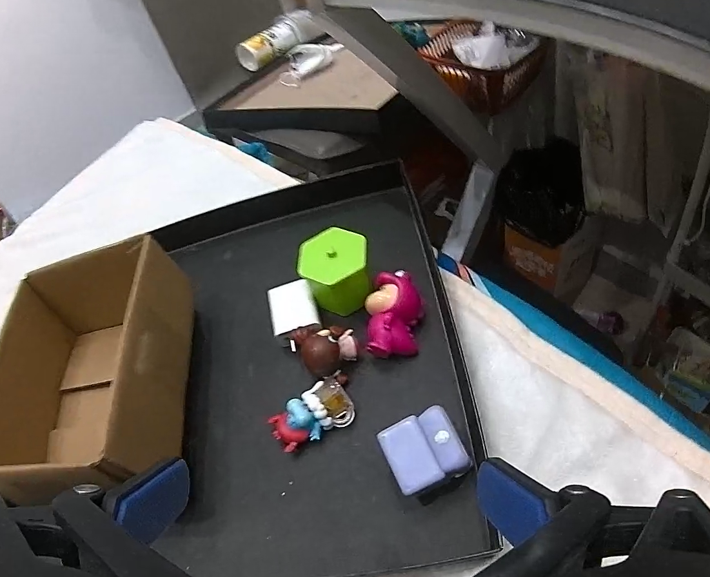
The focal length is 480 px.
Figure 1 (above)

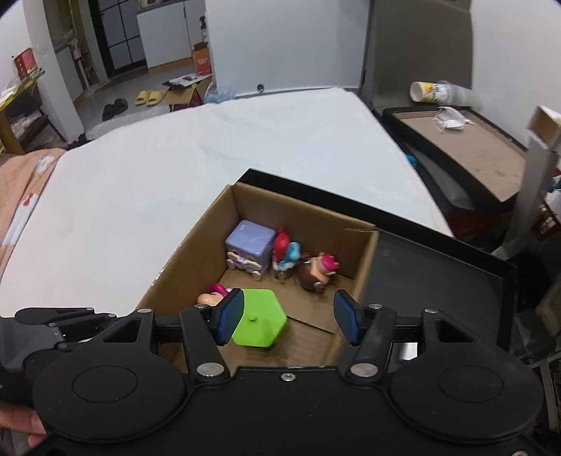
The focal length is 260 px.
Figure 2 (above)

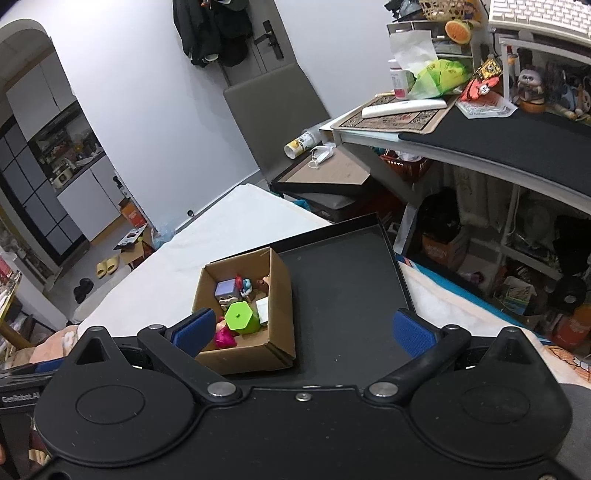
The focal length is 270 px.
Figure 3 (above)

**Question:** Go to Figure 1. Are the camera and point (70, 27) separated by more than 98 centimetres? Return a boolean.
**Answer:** True

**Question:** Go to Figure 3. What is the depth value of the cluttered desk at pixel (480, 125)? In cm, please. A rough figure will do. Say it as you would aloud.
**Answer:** Thirty-six centimetres

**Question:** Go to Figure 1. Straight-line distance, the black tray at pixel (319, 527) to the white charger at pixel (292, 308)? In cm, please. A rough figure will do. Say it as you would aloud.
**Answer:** Eighteen centimetres

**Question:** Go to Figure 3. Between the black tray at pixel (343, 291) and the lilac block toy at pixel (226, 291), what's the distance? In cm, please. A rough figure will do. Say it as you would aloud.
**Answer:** Twenty-three centimetres

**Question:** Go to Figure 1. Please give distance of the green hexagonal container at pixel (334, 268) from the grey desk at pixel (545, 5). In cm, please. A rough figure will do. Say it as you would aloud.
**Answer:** Twenty-five centimetres

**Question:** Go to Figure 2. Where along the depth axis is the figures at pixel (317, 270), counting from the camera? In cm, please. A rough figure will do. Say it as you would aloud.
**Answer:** Twenty-seven centimetres

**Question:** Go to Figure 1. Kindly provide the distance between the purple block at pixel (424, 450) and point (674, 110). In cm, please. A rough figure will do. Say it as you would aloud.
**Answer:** Fifty-three centimetres

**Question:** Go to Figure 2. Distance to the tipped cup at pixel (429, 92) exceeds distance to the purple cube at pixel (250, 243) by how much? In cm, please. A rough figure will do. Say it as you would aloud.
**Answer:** Thirty-two centimetres

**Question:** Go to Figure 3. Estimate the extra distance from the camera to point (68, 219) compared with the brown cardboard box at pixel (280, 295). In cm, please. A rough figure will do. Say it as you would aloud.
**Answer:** One hundred ninety-six centimetres

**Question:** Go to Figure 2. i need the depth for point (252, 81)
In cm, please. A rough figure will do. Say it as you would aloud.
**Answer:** One hundred forty-two centimetres

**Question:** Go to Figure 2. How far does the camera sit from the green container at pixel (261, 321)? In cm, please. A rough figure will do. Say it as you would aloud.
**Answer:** Twenty-two centimetres

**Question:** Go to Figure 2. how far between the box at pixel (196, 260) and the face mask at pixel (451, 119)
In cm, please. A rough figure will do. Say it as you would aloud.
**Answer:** Seventy-three centimetres

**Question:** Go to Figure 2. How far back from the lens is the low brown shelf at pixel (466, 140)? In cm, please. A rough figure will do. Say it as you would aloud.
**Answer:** Fifty-six centimetres

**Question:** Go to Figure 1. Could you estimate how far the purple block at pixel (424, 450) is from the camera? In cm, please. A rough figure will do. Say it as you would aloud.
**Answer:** Twenty-eight centimetres

